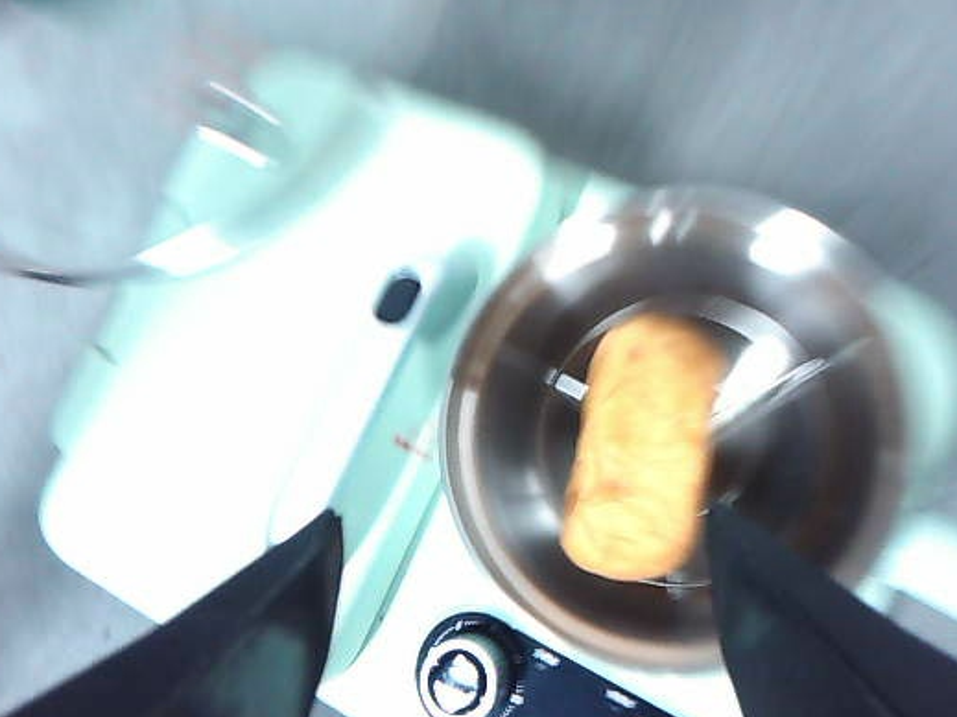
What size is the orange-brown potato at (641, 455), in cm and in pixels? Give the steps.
Actual size: about 9.0 cm
Opposite edges: (621, 580), (665, 316)
Size in the image = sqrt((665 - 621)^2 + (580 - 316)^2) = 268 px
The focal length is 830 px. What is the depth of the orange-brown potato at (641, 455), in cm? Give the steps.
Depth = focal length * actual size / size in the image = 830 * 9.0 / 268 = 27.9 cm
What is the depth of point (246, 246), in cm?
37.3
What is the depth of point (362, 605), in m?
0.345
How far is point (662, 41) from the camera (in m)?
0.438
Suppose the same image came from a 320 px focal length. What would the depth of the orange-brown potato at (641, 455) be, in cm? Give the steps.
Depth = focal length * actual size / size in the image = 320 * 9.0 / 268 = 10.7 cm
